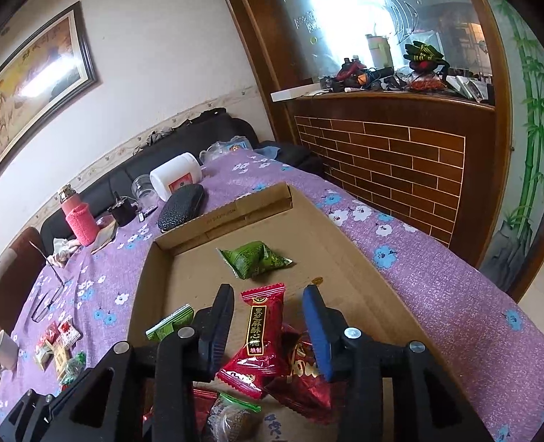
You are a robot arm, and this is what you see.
depth at the spot at (88, 155) (inches):
47.5
lens-to-red candy packet at (257, 340) distance (inches):
4.8
camera depth of the cardboard box at (346, 243) (inches):
7.1
farther from lens, the spot at (155, 59) or the spot at (323, 388):
spot at (155, 59)
distance camera to the spot at (257, 384) (inches):
4.7
